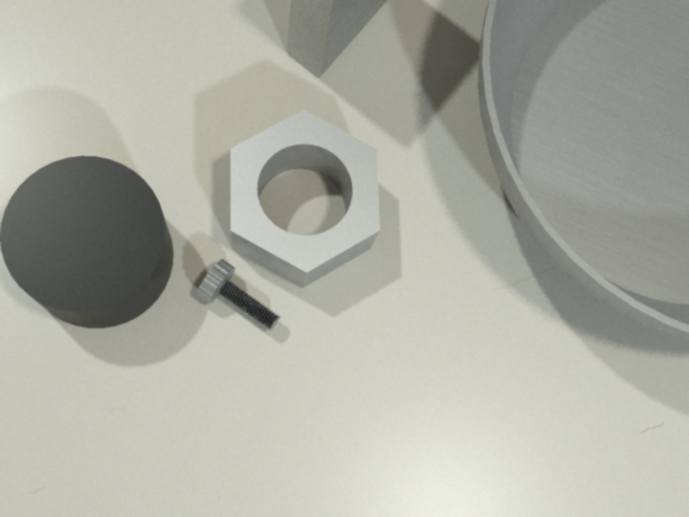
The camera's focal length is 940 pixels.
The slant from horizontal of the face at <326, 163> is 90°.
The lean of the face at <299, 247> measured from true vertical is 90°.
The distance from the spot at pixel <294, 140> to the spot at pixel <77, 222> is 6 centimetres.
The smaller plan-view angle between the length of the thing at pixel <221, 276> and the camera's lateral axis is 35°.
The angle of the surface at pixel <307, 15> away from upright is 0°.
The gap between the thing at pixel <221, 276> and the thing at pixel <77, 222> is 1 centimetre.
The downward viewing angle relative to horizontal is 76°.
